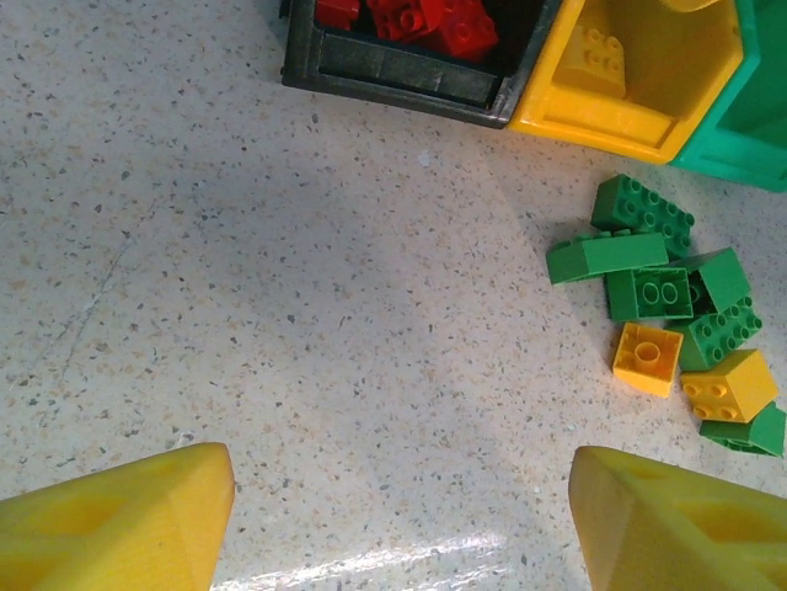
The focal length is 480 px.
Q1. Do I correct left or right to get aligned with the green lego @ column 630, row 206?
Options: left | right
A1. right

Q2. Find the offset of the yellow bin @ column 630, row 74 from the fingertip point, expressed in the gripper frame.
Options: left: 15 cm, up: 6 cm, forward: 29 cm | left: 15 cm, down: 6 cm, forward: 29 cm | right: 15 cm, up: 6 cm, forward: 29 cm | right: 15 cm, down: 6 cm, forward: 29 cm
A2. right: 15 cm, up: 6 cm, forward: 29 cm

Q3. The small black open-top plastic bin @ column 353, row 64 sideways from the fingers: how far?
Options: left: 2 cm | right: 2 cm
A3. left: 2 cm

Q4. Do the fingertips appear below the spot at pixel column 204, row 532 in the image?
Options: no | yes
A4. no

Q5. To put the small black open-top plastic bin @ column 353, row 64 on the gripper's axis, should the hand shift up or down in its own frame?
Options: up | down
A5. up

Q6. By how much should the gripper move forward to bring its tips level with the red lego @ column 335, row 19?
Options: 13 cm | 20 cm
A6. 20 cm

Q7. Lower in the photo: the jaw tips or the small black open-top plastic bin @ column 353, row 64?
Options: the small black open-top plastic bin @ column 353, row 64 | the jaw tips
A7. the jaw tips

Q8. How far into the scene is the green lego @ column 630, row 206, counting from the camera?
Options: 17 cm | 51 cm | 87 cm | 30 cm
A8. 30 cm

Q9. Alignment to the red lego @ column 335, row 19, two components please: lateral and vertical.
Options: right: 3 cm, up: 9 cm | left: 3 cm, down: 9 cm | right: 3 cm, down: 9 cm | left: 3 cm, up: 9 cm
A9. left: 3 cm, up: 9 cm

